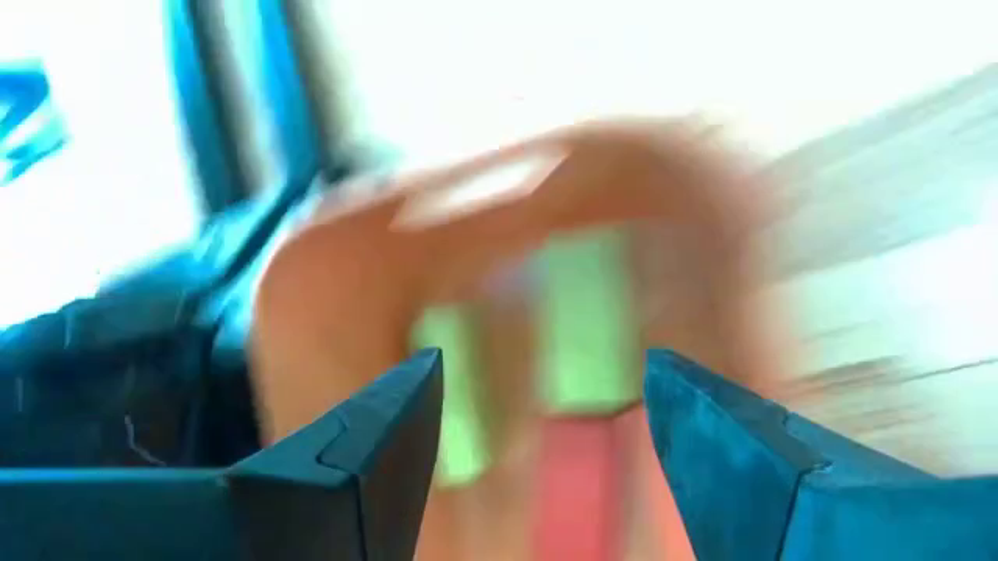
1. Shift needed to aim at the red block located at x=580, y=469, excluding any forward motion?
[a] 18 millimetres to the right, then 69 millimetres down [b] 18 millimetres to the right, then 69 millimetres up
a
2. Going 100 millimetres along the direction the fingers point: short of the red block located at x=580, y=469 still?
[a] No [b] Yes
a
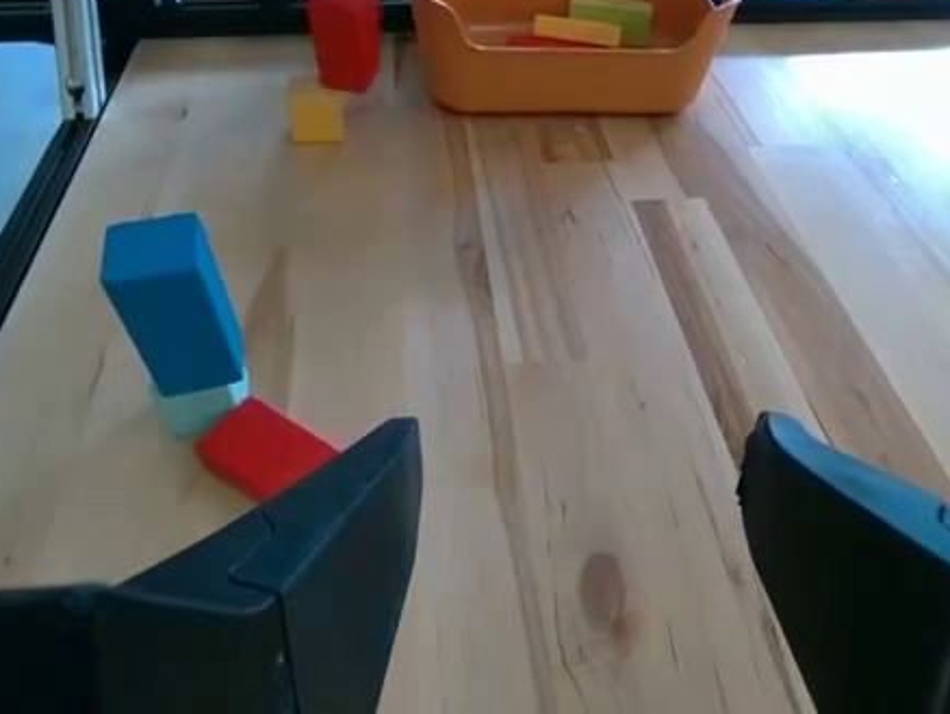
3. Shift needed to aim at the red bar located at x=265, y=450, excluding any forward motion?
[a] 107 millimetres to the left, then 83 millimetres down [b] 107 millimetres to the left, then 83 millimetres up [c] 107 millimetres to the right, then 83 millimetres down [d] 107 millimetres to the right, then 83 millimetres up
a
4. Going 200 millimetres along the direction the fingers point: short of the red bar located at x=265, y=450 still?
[a] Yes [b] No
b
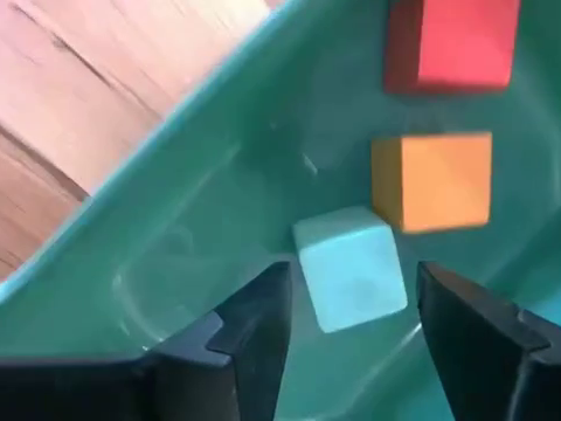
5. Shift needed to aim at the red block located at x=450, y=45, excluding any forward motion?
[a] 26 millimetres to the left, then 62 millimetres down [b] 26 millimetres to the left, then 62 millimetres up [c] 26 millimetres to the right, then 62 millimetres down [d] 26 millimetres to the right, then 62 millimetres up
d
6. Going 40 millimetres along the direction the fingers point: short of the orange cube located at x=433, y=181 still?
[a] No [b] Yes
a
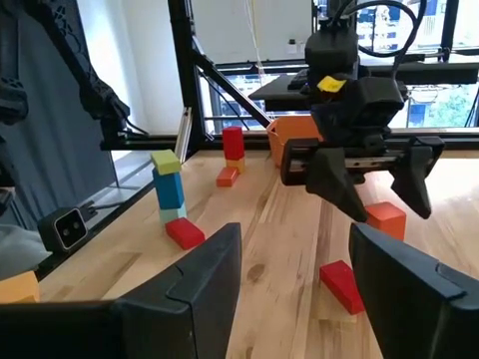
7. Going 80 millimetres along the direction the fingers point: short of the cube located at x=385, y=219 still?
[a] Yes [b] No
a
